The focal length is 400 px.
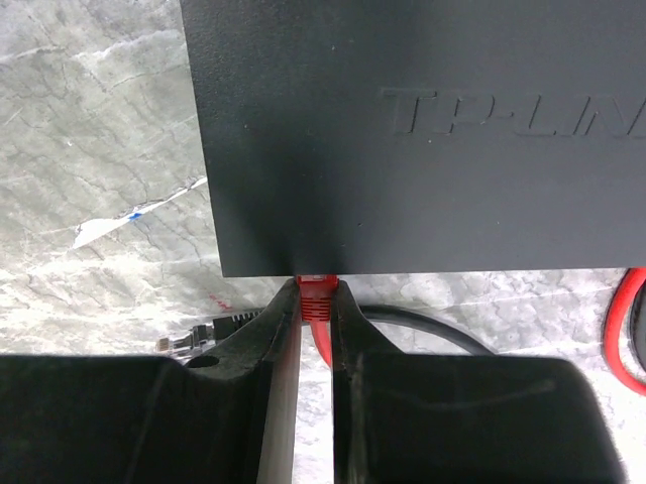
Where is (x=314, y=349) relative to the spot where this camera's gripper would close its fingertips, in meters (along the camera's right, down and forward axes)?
(-0.002, 0.031, 0.030)

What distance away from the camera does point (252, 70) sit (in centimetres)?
8.6

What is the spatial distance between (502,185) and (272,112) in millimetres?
60

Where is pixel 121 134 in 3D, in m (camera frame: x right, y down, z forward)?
(-0.059, -0.030, 0.112)

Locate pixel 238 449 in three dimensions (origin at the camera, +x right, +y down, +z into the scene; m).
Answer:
(-0.014, 0.032, 0.060)

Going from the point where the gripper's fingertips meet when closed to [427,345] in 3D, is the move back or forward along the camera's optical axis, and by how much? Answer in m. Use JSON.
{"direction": "forward", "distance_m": 0.036}

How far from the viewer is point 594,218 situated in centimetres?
10.9

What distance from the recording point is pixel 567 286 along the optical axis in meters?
0.168

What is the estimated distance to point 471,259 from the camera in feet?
0.387

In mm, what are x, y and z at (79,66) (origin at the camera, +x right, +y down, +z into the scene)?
(-64, -44, 100)

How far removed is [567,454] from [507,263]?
97mm

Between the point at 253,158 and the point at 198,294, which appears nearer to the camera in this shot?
the point at 253,158

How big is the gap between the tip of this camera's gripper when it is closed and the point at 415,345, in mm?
65

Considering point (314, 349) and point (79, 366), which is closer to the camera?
point (79, 366)

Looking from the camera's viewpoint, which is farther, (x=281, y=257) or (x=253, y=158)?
(x=281, y=257)

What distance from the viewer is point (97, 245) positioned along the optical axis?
0.442 ft

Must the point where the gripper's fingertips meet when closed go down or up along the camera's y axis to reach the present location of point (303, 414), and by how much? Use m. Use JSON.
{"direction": "down", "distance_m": 0.076}

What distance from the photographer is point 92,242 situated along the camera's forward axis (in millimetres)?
134

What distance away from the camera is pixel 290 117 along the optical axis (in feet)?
0.304

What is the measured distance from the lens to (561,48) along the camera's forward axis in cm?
8.3

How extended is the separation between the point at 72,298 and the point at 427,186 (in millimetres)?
136

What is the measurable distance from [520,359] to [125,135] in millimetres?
116

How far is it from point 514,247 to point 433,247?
0.024m

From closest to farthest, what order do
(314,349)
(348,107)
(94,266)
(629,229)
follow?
(348,107) < (629,229) < (94,266) < (314,349)

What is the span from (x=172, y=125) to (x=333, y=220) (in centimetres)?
5.3

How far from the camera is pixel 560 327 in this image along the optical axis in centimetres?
18.5

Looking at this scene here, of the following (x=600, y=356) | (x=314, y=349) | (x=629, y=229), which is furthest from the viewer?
(x=600, y=356)
